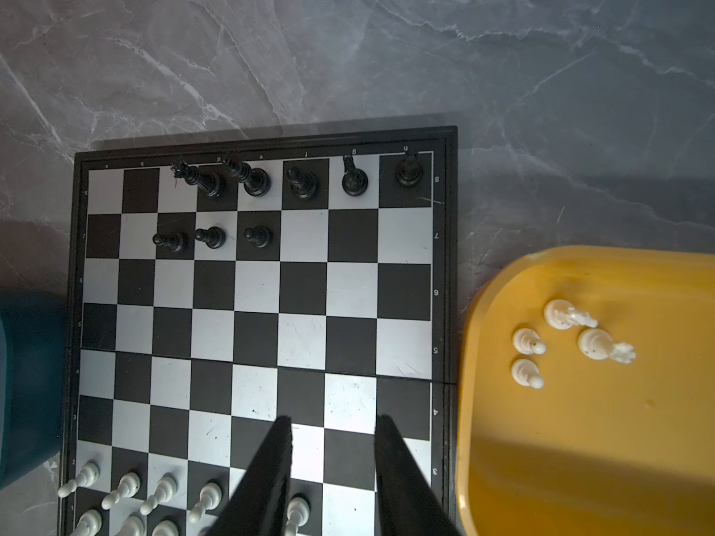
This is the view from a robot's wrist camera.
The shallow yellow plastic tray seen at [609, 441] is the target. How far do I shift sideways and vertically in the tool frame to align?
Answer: right 17.7 cm; down 9.4 cm
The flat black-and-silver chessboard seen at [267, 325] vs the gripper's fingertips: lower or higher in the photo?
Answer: higher
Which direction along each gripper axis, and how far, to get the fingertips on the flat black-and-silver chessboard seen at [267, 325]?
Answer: left 4.6 cm; down 5.3 cm; forward 11.7 cm
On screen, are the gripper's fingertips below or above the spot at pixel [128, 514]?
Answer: above
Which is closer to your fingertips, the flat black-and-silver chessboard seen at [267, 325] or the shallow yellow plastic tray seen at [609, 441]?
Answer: the flat black-and-silver chessboard
